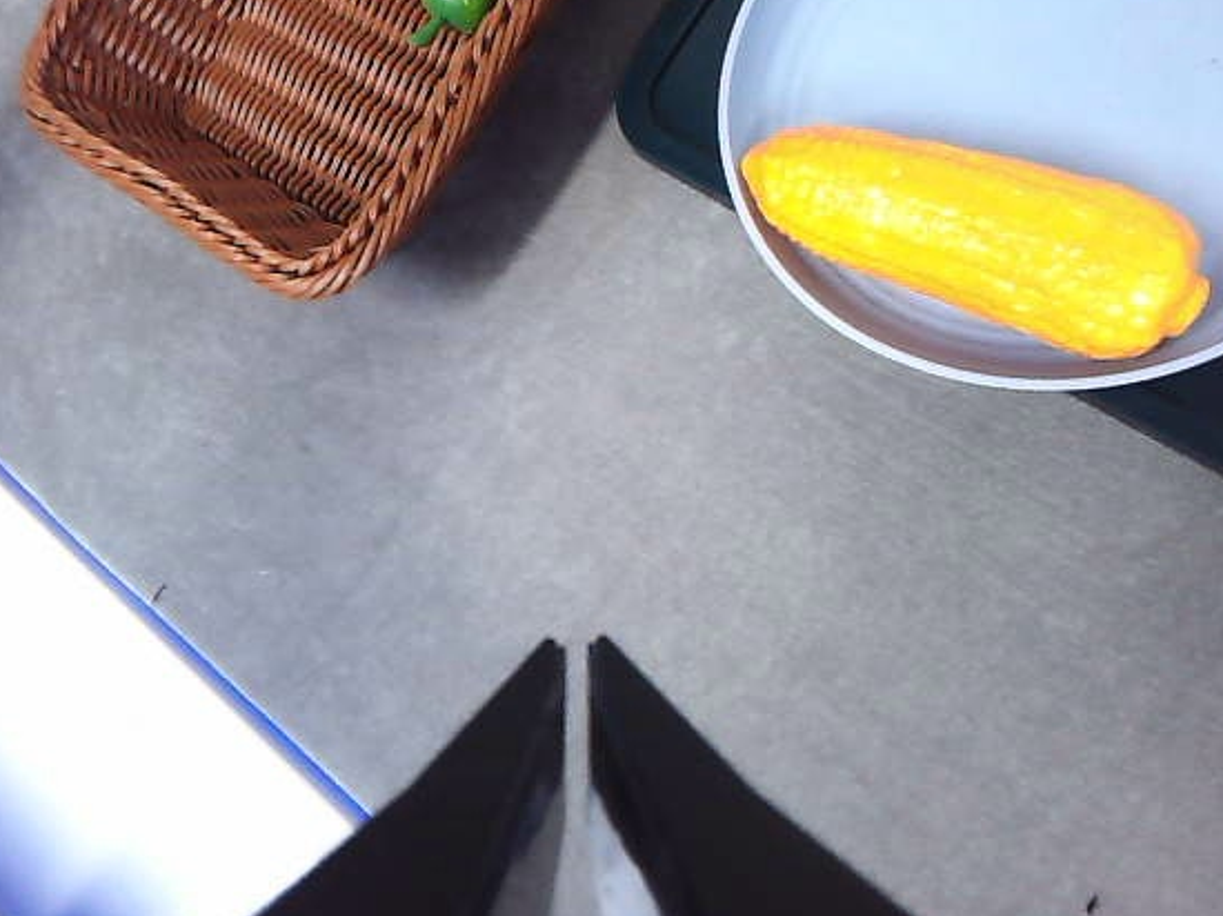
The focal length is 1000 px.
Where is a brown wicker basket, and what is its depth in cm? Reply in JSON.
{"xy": [225, 67], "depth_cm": 44.0}
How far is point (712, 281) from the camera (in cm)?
35.9
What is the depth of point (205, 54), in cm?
44.2
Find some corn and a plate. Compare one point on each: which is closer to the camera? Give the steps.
Corn: at (1075, 261), depth ≈ 27.0 cm
Plate: at (1079, 34), depth ≈ 32.6 cm
Comparison: 27.0 < 32.6
Answer: corn
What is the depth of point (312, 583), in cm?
38.9
